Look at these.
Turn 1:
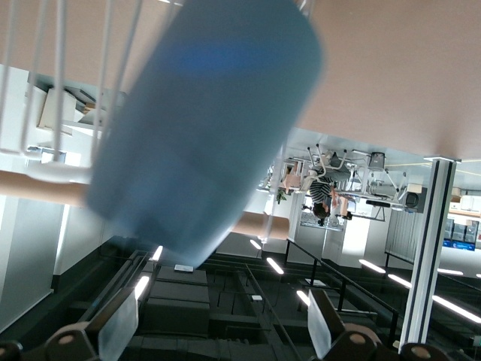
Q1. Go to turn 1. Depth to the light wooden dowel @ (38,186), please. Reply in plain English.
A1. From where the picture was taken, the light wooden dowel @ (38,186) is about 16.0 cm away.

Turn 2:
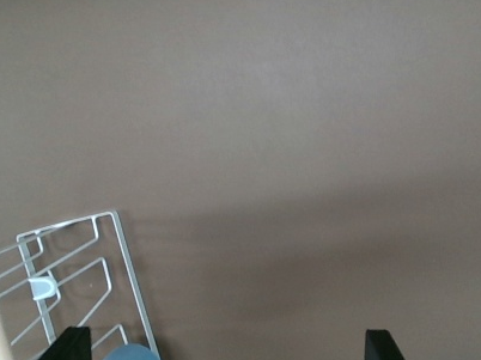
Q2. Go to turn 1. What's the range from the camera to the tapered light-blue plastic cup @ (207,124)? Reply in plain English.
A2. Judging by eye, the tapered light-blue plastic cup @ (207,124) is 9.9 cm from the camera.

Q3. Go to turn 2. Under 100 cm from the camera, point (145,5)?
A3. yep

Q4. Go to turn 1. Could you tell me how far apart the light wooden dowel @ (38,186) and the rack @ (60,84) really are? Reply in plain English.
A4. The distance from the light wooden dowel @ (38,186) to the rack @ (60,84) is 26.4 cm.

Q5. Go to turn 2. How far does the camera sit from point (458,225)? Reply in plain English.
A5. The depth of point (458,225) is 53.4 cm.

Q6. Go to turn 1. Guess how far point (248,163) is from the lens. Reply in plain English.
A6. Point (248,163) lies at roughly 10.9 cm from the camera.

